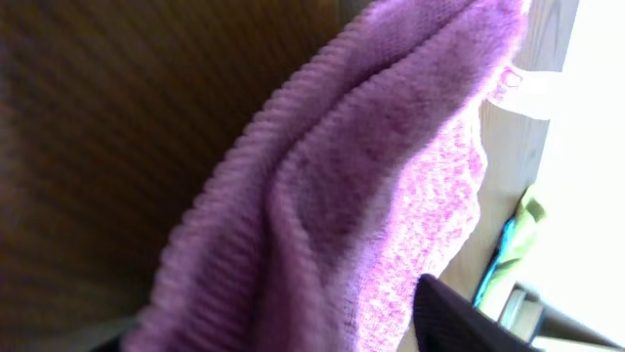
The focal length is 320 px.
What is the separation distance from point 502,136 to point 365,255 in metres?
0.25

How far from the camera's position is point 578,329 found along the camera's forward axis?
3.780 feet

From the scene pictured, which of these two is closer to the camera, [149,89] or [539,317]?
[149,89]

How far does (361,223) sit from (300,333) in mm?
38

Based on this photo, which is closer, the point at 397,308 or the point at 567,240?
the point at 397,308

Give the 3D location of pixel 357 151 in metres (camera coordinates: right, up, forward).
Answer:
(0.013, 0.008, 0.095)

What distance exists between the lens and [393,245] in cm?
12.8

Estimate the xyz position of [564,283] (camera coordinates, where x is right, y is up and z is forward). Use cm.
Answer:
(76.0, -32.4, 95.4)

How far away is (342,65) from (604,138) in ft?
2.02

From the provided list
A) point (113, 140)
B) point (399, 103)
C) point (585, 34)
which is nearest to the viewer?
point (113, 140)

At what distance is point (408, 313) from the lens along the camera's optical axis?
143 millimetres

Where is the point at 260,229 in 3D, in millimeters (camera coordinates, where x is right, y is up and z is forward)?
(-14, -14, 82)

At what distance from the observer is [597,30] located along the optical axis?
39.0 cm

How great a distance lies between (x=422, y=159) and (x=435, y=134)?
15 mm

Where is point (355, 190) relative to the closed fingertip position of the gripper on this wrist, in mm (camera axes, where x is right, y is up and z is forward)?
(14, 29, 3)

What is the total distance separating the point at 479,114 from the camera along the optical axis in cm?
22.2

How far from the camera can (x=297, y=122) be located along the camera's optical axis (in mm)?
85

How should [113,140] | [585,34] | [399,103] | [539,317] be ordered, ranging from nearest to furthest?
1. [113,140]
2. [399,103]
3. [585,34]
4. [539,317]

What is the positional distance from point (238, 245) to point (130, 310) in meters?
0.03

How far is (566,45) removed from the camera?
374mm

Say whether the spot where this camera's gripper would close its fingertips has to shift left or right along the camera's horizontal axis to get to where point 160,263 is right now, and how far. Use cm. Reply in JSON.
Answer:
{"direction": "left", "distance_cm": 3.8}

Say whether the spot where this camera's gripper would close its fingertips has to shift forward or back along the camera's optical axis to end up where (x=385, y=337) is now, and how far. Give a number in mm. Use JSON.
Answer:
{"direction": "forward", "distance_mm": 41}

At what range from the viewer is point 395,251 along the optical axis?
0.426ft

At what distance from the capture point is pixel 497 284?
54.6cm

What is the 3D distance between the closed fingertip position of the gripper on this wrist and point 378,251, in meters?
0.04

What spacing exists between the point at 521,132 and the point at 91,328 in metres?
0.41

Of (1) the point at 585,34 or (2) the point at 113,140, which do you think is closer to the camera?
(2) the point at 113,140
